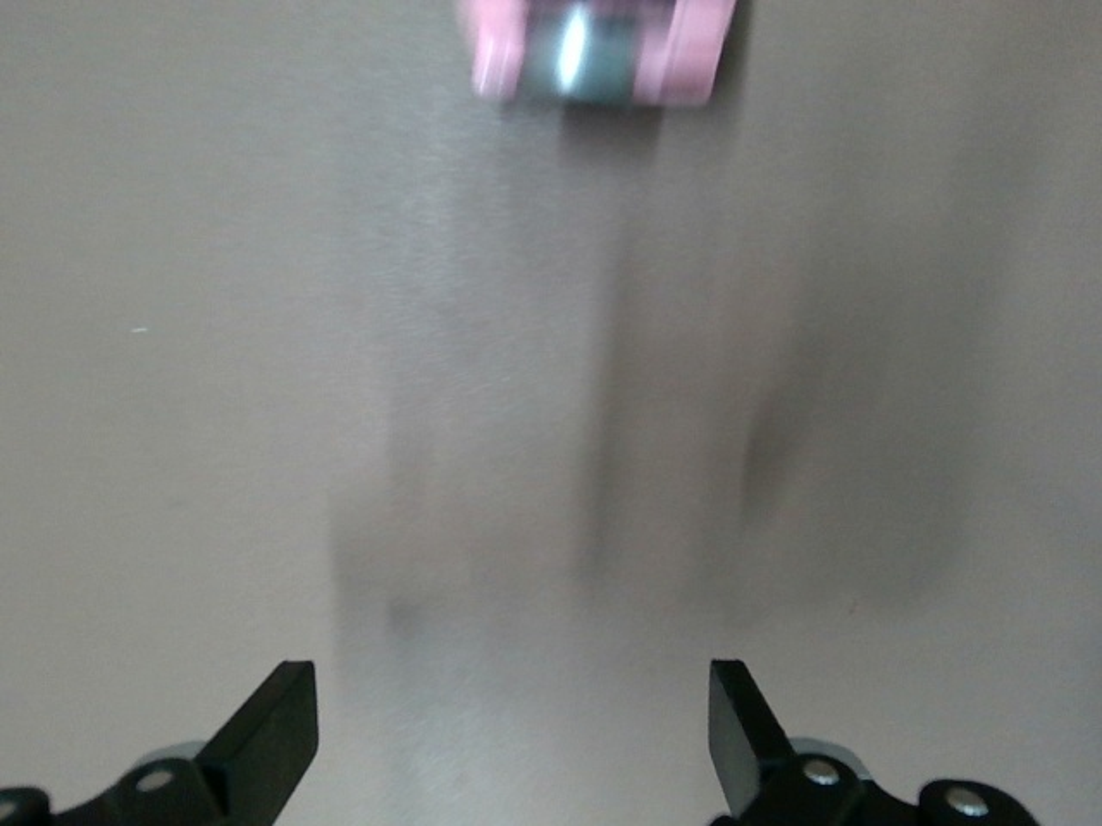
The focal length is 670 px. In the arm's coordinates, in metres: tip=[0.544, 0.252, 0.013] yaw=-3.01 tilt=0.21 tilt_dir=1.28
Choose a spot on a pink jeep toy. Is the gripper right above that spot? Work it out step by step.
Pink jeep toy: pixel (648, 52)
Going straight down, the gripper lands at: (525, 625)
Offset right in the image ≈ 0.032 m
Offset up in the image ≈ 0.142 m
Image right, in the arm's axes = (cos(yaw), sin(yaw)) = (cos(-3.01), sin(-3.01)) = (-0.991, -0.131)
Image up, in the arm's axes = (-sin(yaw), cos(yaw)) = (0.131, -0.991)
Move = offset right · image right + offset up · image up = 0.032 · (-0.991, -0.131) + 0.142 · (0.131, -0.991) = (-0.013, -0.145) m
Goal = tip + move = (0.544, 0.252) + (-0.013, -0.145) = (0.531, 0.107) m
Distance to move = √((-0.013)² + (-0.145)²) = 0.146 m
Lined up (within 0.02 m)? 0.146 ≥ 0.02, so no
